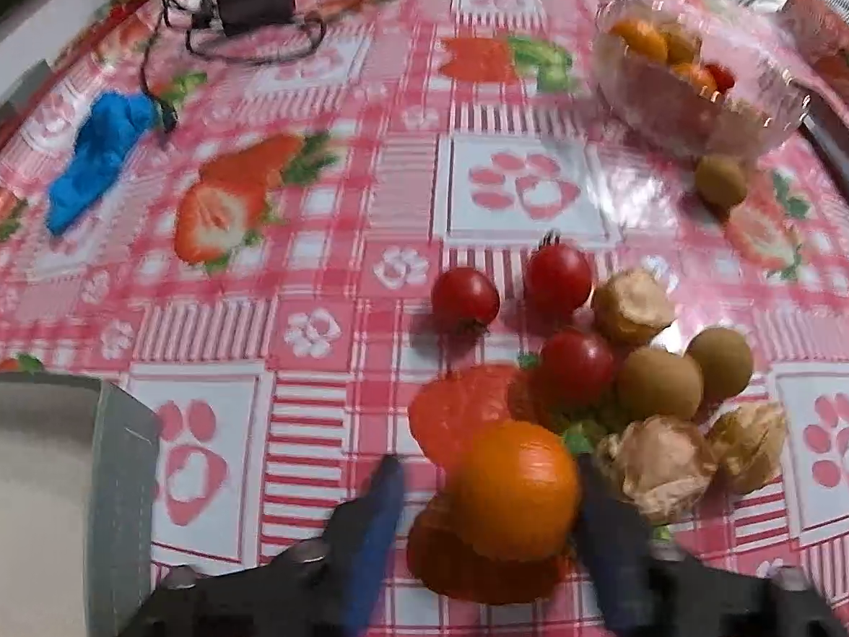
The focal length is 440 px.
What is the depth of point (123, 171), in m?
0.183
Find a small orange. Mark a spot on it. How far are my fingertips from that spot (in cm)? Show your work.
Where the fingertips would meet: pixel (484, 470), depth ≈ 13.1 cm
Small orange: pixel (518, 491), depth ≈ 9.6 cm
Ahead = object depth − fingertip depth = 9.6 − 13.1 = -3.5 cm
Right of the fingertips ≈ 0.8 cm
Down from the fingertips ≈ -0.4 cm
Distance = √(ahead² + right² + down²) = √((-3.5)² + 0.8² + (-0.4)²) = 3.6 cm
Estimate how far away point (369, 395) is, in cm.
13.7
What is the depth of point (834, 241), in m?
0.187
